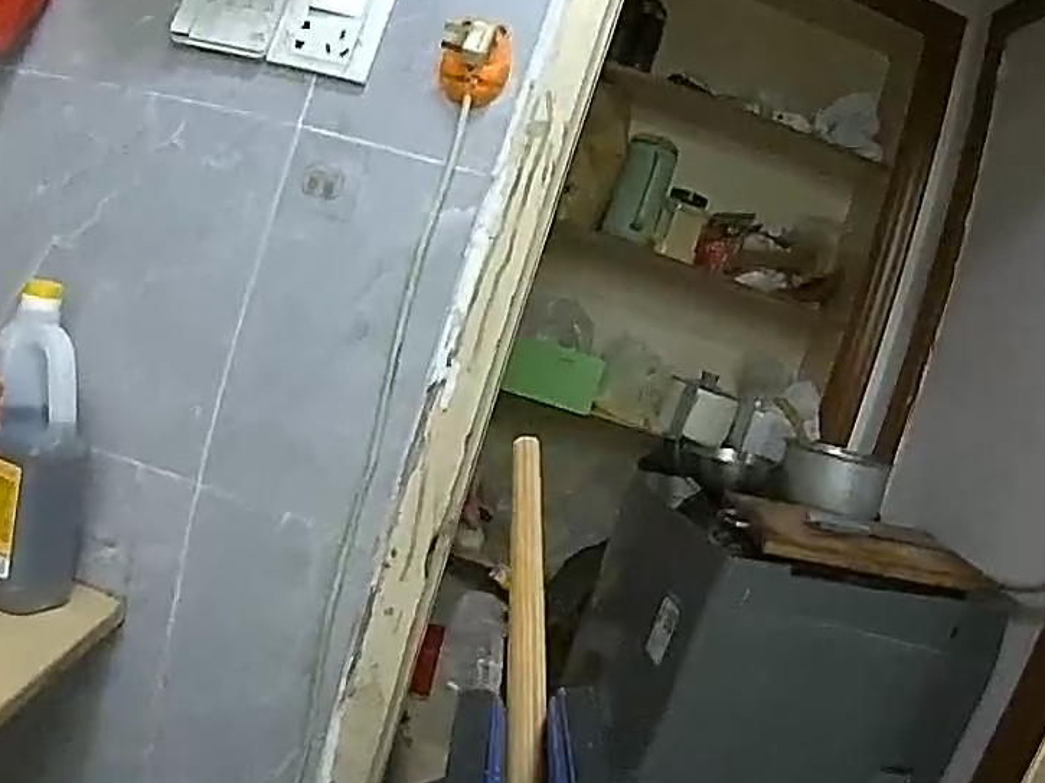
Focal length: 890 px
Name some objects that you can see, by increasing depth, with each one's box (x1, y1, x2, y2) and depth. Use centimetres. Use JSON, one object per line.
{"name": "metal pot", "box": [780, 443, 892, 522], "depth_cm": 136.5}
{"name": "metal pot", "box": [640, 440, 774, 500], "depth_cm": 142.0}

